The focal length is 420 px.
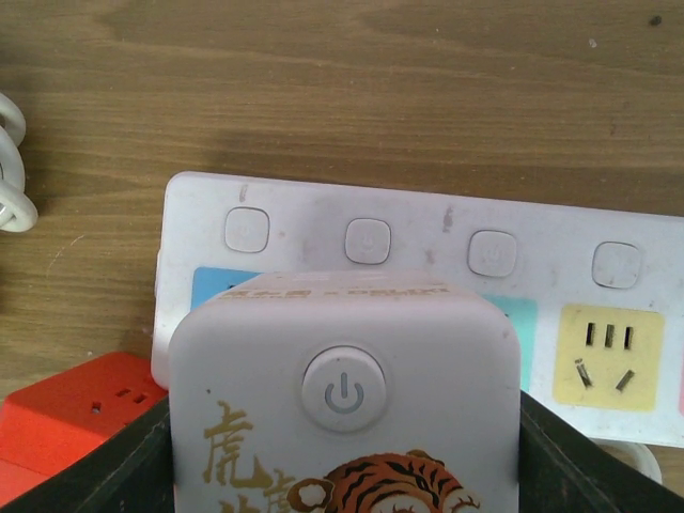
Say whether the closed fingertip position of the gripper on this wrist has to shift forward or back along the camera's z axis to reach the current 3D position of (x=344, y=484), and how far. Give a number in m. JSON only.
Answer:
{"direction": "back", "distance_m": 0.031}

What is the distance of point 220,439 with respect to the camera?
65 millimetres

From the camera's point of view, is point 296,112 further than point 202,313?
Yes

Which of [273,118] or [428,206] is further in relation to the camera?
[273,118]

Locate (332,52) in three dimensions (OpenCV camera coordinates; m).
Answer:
(-0.004, -0.084, 0.170)

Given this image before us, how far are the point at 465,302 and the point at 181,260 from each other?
0.11 m

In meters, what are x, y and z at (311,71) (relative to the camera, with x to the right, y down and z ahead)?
(-0.013, -0.077, 0.171)

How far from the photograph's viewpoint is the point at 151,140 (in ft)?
0.57

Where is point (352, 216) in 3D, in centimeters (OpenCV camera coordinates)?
(0.3, -1.4, 14.2)

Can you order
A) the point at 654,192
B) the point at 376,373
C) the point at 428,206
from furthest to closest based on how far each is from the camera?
the point at 654,192 → the point at 428,206 → the point at 376,373

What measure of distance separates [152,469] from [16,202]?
0.14 meters

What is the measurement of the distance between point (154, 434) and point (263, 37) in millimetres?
159

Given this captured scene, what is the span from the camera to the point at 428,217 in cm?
14.1

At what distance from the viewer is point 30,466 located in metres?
0.12

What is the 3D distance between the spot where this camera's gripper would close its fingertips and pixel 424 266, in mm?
61

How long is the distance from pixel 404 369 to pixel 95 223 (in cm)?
16.3

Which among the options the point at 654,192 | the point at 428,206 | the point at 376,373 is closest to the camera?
the point at 376,373

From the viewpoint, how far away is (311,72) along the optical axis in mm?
171

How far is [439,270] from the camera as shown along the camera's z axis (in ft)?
0.46

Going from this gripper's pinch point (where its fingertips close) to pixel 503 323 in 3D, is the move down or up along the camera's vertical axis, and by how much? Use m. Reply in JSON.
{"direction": "up", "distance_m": 0.023}

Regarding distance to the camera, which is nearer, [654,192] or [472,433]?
[472,433]

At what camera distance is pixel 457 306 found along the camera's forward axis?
6.7 centimetres

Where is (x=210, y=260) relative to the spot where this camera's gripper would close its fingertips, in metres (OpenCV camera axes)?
(-0.046, -0.032, 0.048)

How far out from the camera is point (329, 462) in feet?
0.21

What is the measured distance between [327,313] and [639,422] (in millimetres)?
134

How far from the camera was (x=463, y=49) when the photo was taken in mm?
168

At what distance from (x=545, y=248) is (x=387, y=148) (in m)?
0.07
